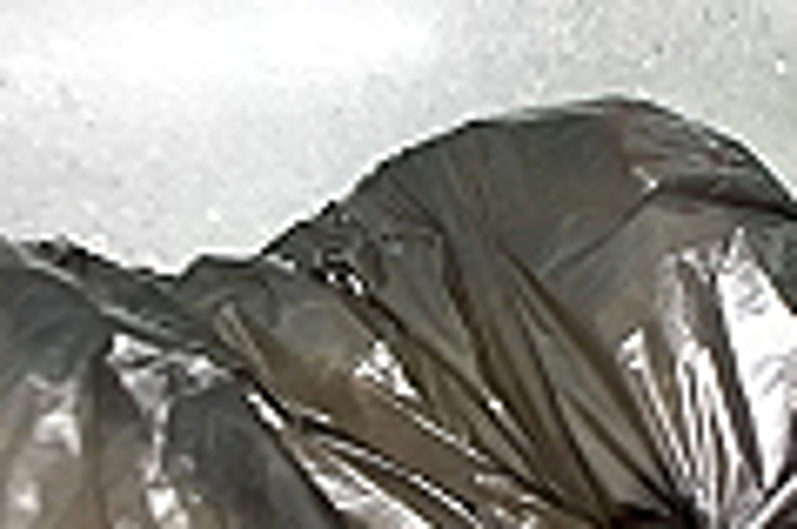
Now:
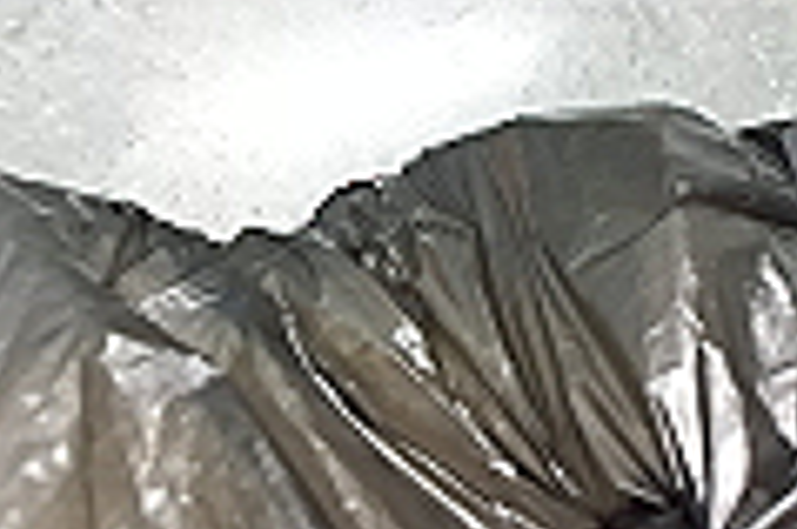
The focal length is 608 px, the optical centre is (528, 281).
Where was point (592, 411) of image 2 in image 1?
moved
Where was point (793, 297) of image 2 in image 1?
moved
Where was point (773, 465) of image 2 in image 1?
moved
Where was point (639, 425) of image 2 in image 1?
moved
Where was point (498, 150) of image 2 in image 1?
moved
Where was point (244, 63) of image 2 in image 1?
[193, 168]
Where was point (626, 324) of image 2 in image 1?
moved
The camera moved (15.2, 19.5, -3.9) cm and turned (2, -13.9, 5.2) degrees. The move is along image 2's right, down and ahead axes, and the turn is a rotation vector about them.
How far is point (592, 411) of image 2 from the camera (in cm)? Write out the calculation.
In image 1: it moved, so can't triangulate
Depth ≈ 12.3 cm
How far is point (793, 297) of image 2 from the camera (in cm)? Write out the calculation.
In image 1: it moved, so can't triangulate
Depth ≈ 13.2 cm
